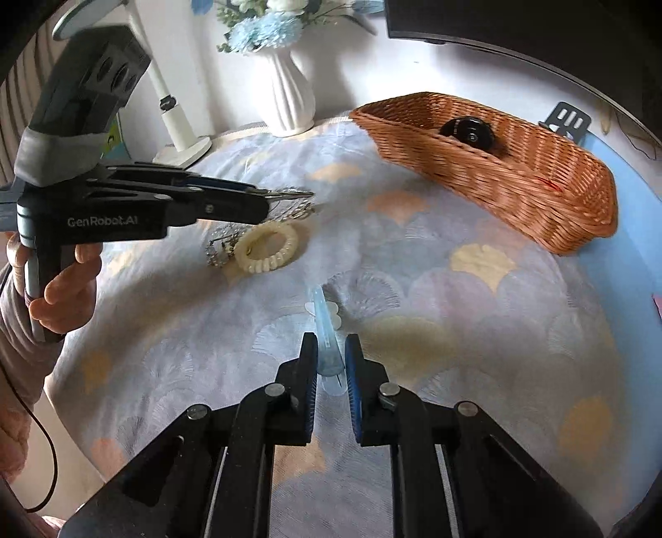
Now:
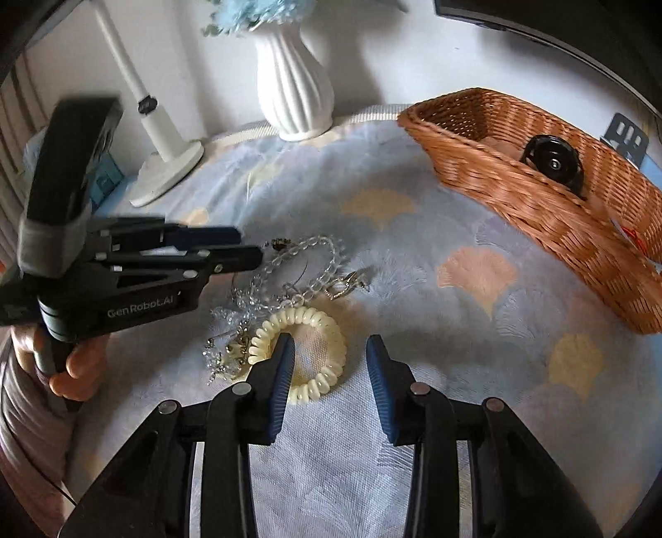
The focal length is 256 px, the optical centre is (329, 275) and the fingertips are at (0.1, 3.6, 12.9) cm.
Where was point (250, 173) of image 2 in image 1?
[248, 157]
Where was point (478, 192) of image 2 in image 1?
[406, 159]
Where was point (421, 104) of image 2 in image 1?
[373, 103]
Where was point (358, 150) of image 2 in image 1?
[329, 141]
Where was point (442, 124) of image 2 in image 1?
[387, 118]
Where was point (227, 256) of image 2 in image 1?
[221, 199]
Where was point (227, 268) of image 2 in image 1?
[218, 213]
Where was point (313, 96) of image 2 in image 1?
[298, 102]
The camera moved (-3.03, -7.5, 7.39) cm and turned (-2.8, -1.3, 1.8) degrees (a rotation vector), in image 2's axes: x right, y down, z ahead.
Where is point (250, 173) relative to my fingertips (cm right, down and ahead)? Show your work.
Match in image 1: (248, 157)
Lens distortion: too large to triangulate
Estimated depth ≈ 27.0 cm
Right of the camera ≈ -9.3 cm
Down from the camera ≈ -11.9 cm
Offset = (right, down, depth) - fingertips = (-9.3, -11.9, 27.0) - (0.1, 3.6, 12.9) = (-9.4, -15.5, 14.1) cm
Between the fingers? no
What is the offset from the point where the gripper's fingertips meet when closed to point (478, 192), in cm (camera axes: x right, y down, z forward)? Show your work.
Match in image 1: (406, 159)
Lens distortion: too large to triangulate
Estimated depth ≈ 16.6 cm
Right of the camera ≈ 11.5 cm
Down from the camera ≈ -6.5 cm
Offset = (right, down, depth) - fingertips = (11.5, -6.5, 16.6) - (0.1, 3.6, 12.9) = (11.4, -10.1, 3.7) cm
Between the fingers? no
